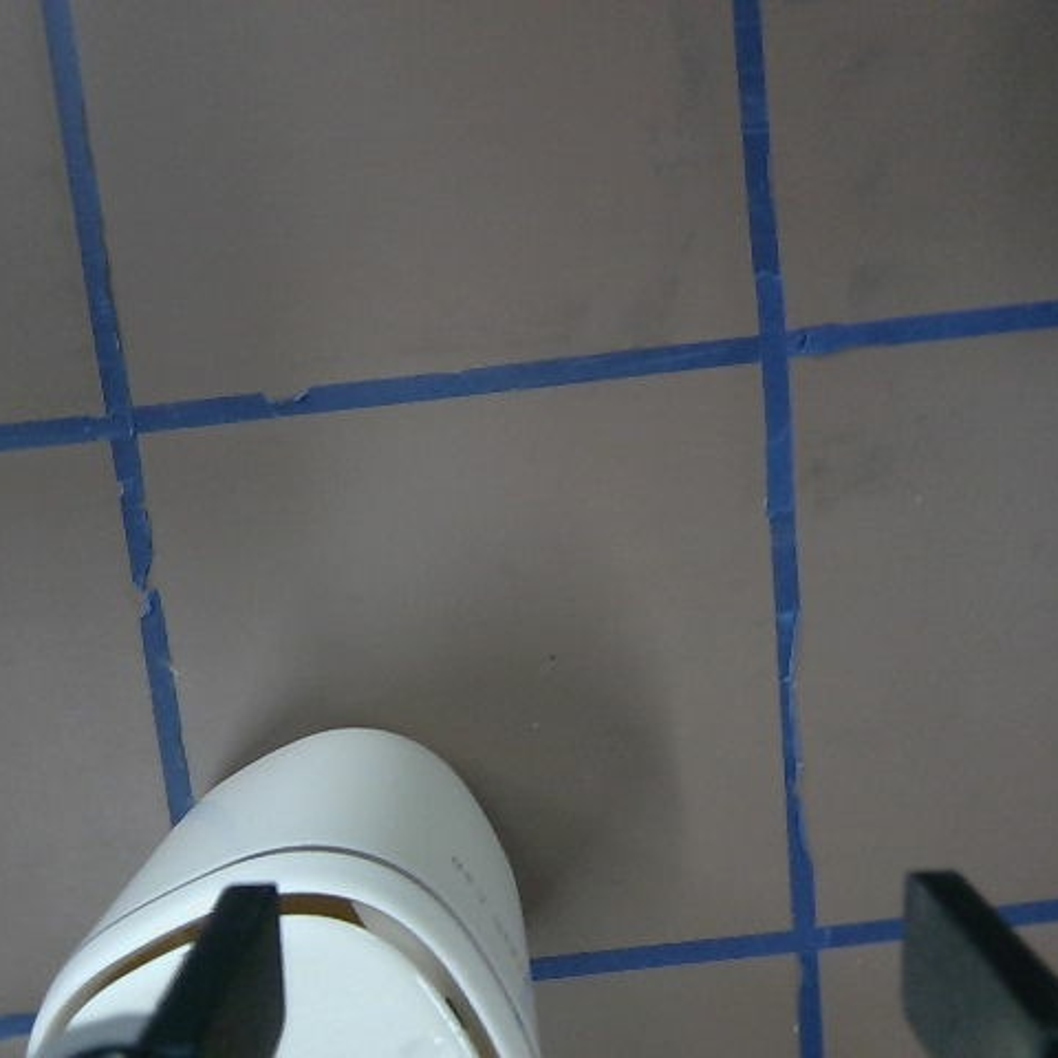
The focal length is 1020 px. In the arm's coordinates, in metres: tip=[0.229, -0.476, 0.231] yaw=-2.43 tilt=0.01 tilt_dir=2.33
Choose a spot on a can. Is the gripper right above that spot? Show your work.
Can: pixel (351, 884)
Where the gripper would land: (543, 622)
Error right in the picture ≈ -0.054 m
Error up in the picture ≈ -0.042 m
Picture right, in the arm's axes = (cos(yaw), sin(yaw)) = (cos(-2.43), sin(-2.43)) = (-0.757, -0.653)
Picture up, in the arm's axes = (-sin(yaw), cos(yaw)) = (0.653, -0.757)
Move = error right · picture right + error up · picture up = -0.054 · (-0.757, -0.653) + (-0.042) · (0.653, -0.757) = (0.013, 0.067) m
Target = tip + move = (0.229, -0.476) + (0.013, 0.067) = (0.242, -0.409) m
Distance to move = √(0.013² + 0.067²) = 0.068 m
Lined up (within 0.02 m)? 0.068 ≥ 0.02, so no
